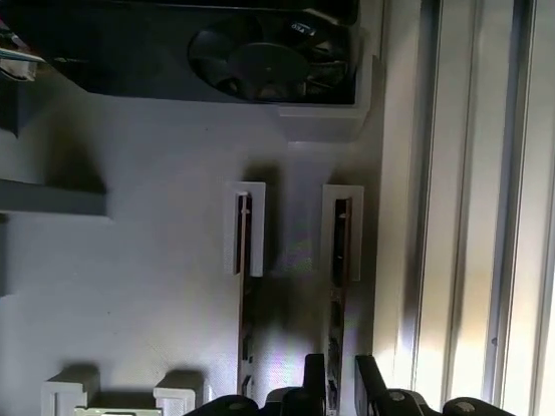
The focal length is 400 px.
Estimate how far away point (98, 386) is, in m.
0.173
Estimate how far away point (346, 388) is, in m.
0.171
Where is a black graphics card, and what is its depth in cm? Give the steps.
Pixel: (190, 49)
Edge pixels: (35, 51), (358, 51)
Size in pixels = 358 - 35 = 323 px
Actual size: about 9.3 cm
Depth = focal length * actual size / size in pixels = 400 * 9.3 / 323 = 11.5 cm
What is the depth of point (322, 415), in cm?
10.4
